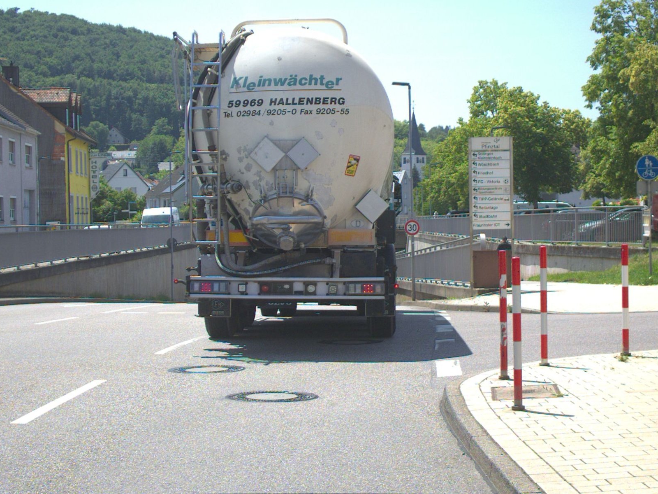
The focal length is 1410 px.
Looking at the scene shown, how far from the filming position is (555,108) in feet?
217

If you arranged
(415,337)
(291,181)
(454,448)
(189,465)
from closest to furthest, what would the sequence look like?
(189,465) → (454,448) → (291,181) → (415,337)

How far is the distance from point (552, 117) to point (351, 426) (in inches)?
2270

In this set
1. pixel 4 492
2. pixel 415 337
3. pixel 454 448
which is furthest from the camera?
pixel 415 337

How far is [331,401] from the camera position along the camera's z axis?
12068 mm

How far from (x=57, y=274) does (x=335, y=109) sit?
98.4ft

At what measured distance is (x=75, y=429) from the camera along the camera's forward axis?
10.4 metres

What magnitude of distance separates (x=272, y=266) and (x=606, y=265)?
104 feet

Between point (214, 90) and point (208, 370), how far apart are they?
11.3 ft

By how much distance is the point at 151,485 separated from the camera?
824 centimetres

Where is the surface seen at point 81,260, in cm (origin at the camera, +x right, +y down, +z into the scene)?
(-854, 47, 4841)

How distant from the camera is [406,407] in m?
11.7

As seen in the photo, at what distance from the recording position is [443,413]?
1138 cm

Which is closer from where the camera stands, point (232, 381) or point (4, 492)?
point (4, 492)

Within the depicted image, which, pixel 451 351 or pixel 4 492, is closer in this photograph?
pixel 4 492

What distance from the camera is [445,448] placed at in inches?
380

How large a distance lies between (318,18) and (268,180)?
6.93 feet

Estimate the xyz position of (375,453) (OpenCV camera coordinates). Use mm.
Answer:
(308, 1352, 9334)

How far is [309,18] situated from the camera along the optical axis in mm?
16673

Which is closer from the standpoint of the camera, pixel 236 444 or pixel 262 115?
pixel 236 444

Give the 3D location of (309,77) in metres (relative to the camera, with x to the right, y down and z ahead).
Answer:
(-0.22, -1.91, 16.03)

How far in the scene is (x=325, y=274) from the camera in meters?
16.7

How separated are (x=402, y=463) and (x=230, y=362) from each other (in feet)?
22.1
